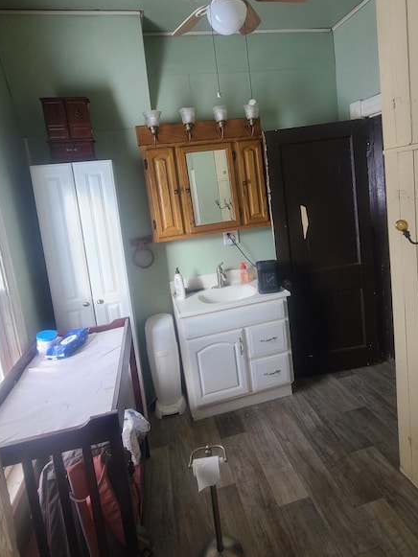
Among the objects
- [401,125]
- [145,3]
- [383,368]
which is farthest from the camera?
[383,368]

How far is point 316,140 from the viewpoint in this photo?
6.88 feet

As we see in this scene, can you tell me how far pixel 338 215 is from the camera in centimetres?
224

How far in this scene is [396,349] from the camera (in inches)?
61.2

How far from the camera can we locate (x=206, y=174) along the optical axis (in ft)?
7.17

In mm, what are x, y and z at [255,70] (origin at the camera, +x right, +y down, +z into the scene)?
(362, -1620, 2241)

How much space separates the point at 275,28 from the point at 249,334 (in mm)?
2266

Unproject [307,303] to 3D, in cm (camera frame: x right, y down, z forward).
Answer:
(74, 17, 238)

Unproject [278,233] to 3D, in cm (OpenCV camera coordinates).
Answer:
(50, -34, 223)

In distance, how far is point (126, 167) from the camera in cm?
218

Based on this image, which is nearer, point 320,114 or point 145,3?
point 145,3

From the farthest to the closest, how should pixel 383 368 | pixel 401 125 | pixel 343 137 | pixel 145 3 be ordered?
pixel 383 368 → pixel 343 137 → pixel 145 3 → pixel 401 125

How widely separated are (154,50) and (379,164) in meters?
1.82

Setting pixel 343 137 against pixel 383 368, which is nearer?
pixel 343 137

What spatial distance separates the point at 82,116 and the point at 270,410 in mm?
2260

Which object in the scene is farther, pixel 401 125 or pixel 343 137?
pixel 343 137

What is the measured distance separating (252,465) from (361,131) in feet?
7.33

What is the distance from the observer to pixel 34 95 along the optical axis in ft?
6.26

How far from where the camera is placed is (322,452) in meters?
1.87

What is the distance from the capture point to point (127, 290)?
2.06m

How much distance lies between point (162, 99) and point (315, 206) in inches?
53.7

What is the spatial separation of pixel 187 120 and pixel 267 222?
36.4 inches

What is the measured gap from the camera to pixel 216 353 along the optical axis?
216cm
